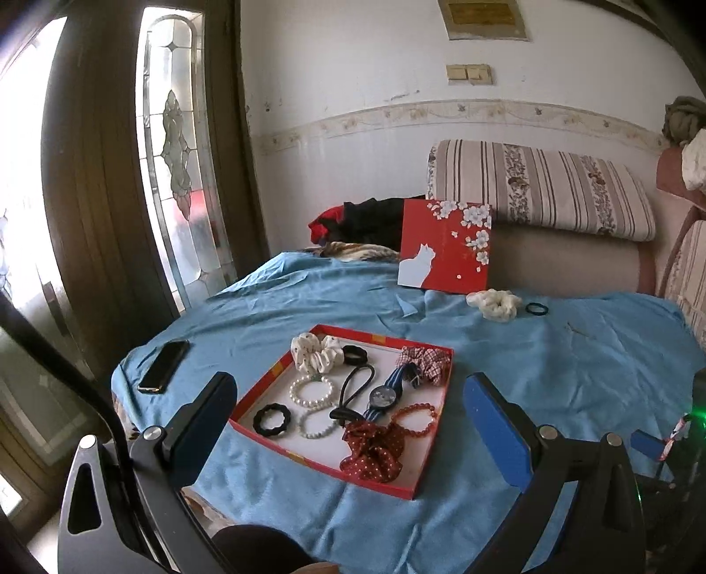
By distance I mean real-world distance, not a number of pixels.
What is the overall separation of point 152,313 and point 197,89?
999mm

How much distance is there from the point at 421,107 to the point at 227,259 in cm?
106.6

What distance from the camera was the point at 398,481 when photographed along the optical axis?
254 mm

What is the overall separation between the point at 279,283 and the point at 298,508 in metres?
0.657

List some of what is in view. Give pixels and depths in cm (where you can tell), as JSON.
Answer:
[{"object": "red tray", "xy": [264, 387], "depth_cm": 40.0}, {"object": "cream scrunchie", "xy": [494, 303], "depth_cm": 53.7}, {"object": "watch", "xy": [383, 396], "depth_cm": 36.2}, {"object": "black hair tie", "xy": [537, 308]}, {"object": "red box lid", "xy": [445, 247], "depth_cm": 65.4}, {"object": "black phone", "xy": [164, 365], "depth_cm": 46.4}]

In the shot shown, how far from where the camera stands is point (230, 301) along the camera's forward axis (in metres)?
0.738

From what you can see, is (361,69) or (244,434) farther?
(361,69)

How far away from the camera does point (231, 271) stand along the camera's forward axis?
1.202 meters

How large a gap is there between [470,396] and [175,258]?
45.30 inches

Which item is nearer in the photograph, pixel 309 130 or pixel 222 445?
pixel 222 445

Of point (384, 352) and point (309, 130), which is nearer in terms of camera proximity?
point (384, 352)

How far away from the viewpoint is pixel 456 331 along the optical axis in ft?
1.638

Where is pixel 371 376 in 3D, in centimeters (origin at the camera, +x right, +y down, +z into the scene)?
(3.2, 12.5, 41.3)

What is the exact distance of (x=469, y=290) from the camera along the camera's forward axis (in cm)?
63.9

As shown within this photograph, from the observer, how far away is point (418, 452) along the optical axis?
28.7 cm

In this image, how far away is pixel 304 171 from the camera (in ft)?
3.840

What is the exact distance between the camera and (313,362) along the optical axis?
42.9 centimetres

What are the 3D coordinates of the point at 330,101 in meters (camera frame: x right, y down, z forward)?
(-0.092, -0.859, 0.972)
